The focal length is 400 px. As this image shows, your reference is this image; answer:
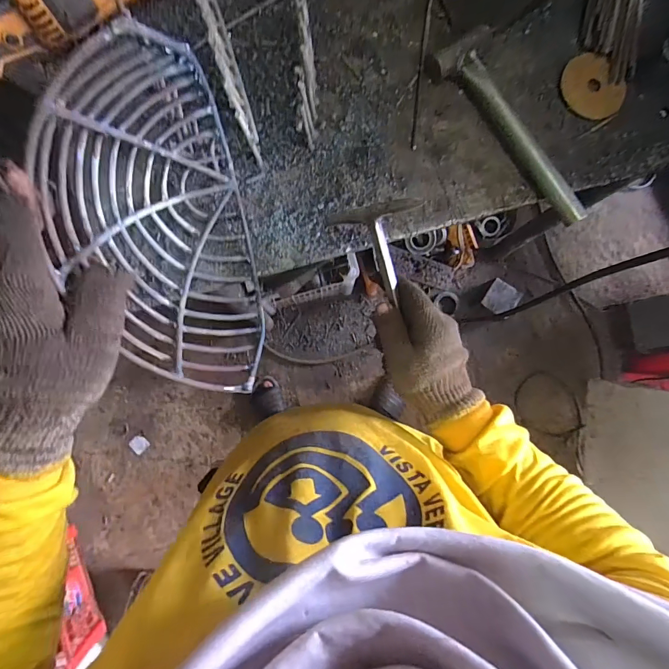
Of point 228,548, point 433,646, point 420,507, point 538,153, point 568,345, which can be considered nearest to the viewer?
point 433,646

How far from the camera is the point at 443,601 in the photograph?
0.186 meters

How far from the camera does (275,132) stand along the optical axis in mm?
444

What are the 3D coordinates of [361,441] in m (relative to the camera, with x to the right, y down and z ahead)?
(0.023, 0.091, 0.340)

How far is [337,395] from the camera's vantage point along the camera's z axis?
1.298m

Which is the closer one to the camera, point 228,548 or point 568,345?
point 228,548

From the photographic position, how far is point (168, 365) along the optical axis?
32.9 centimetres

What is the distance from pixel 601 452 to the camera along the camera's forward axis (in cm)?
123.2

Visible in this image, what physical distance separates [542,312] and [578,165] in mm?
986

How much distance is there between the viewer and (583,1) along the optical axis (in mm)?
454

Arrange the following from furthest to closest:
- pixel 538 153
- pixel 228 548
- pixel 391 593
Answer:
1. pixel 538 153
2. pixel 228 548
3. pixel 391 593

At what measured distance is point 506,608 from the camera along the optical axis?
16.9 centimetres

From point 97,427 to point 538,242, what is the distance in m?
1.565

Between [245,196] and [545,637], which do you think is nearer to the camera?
[545,637]

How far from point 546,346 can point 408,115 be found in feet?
3.788

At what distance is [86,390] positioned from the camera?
10.23 inches

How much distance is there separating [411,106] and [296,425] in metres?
0.374

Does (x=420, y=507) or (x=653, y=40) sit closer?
(x=420, y=507)

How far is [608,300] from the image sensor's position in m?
1.306

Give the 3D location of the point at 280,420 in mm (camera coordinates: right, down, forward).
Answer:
(-54, 86, 396)

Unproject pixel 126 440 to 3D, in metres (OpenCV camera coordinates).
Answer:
(-0.672, 0.342, 1.285)

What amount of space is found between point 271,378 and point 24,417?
1042 millimetres

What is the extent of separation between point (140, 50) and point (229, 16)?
0.286 m
